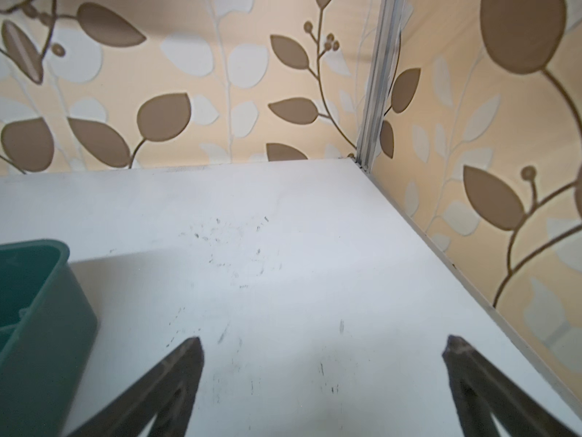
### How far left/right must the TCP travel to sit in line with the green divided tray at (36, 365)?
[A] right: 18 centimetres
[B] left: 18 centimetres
[B] left: 18 centimetres

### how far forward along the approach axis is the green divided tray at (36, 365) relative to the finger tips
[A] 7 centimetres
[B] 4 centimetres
[B] 4 centimetres

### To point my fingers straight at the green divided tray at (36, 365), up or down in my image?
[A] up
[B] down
[B] down

